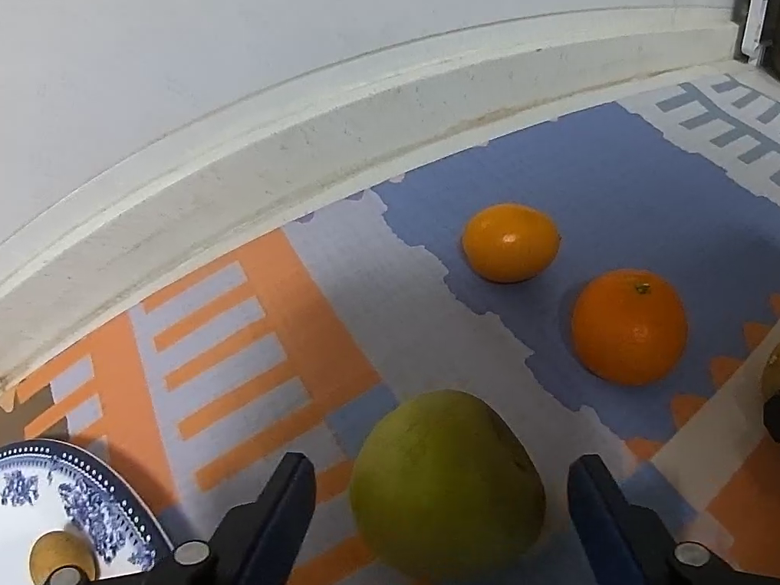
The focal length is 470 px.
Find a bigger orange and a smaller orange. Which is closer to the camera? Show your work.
Bigger orange: at (627, 323), depth: about 13.8 cm
Smaller orange: at (512, 243), depth: about 17.3 cm
Compare the depths: 13.8 < 17.3
Closer: bigger orange
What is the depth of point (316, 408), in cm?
16.1
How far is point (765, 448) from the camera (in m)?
0.135
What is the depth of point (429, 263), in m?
0.199
